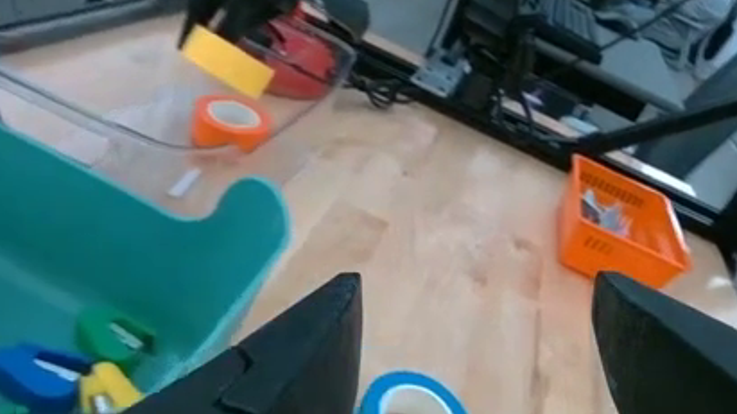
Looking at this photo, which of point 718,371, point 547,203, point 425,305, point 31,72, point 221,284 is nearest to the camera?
point 718,371

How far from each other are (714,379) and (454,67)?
0.771 metres

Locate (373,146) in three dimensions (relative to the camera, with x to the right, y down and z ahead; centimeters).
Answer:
(0.7, -6.2, 58.9)

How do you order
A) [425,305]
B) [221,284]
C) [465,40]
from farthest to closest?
1. [465,40]
2. [425,305]
3. [221,284]

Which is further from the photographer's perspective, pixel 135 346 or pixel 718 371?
pixel 135 346

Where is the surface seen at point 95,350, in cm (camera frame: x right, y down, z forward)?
(-12.6, 6.7, 28.5)

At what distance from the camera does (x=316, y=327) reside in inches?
3.26

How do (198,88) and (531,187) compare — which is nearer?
(198,88)

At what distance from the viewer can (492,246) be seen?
50.9cm

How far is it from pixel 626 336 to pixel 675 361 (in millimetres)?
14

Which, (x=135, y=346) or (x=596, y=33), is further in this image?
(x=596, y=33)

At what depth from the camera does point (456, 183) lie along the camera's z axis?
0.584 metres

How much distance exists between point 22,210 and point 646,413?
317 mm

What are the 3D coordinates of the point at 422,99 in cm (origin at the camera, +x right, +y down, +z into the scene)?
(6.8, -13.4, 71.9)

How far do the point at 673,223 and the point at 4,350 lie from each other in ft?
1.775

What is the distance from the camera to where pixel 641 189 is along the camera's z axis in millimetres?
599

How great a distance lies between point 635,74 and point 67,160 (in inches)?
38.31

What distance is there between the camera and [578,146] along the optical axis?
692 millimetres

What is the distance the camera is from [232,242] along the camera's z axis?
0.275 meters

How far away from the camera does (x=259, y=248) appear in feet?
0.846

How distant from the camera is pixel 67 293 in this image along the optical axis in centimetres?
31.7

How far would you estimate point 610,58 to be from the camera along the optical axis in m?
1.034

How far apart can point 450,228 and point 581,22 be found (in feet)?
2.462
